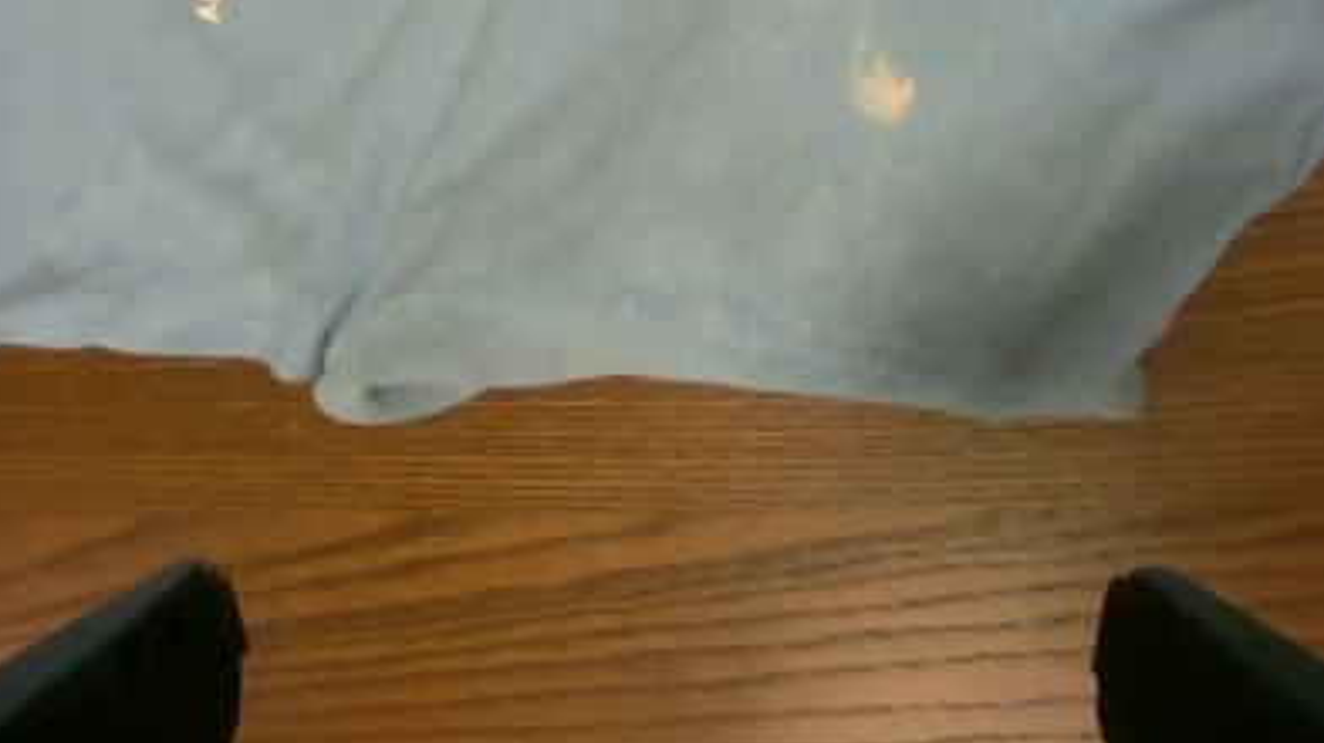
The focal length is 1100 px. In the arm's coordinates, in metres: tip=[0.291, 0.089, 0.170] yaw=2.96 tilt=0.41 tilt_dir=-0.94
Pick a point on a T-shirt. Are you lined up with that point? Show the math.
T-shirt: at (754, 25)
Where the gripper would land: (894, 259)
Offset right in the image ≈ -0.036 m
Offset up in the image ≈ 0.055 m
Image right, in the arm's axes = (cos(yaw), sin(yaw)) = (cos(2.96), sin(2.96)) = (-0.984, 0.181)
Image up, in the arm's axes = (-sin(yaw), cos(yaw)) = (-0.181, -0.984)
Move = offset right × image right + offset up × image up = -0.036 × (-0.984, 0.181) + 0.055 × (-0.181, -0.984) = (0.025, -0.061) m
New position = tip + move = (0.291, 0.089) + (0.025, -0.061) = (0.316, 0.028) m
Length of the move = √(0.025² + (-0.061)²) = 0.066 m
Lined up (within 0.02 m)? 0.066 ≥ 0.02, so no
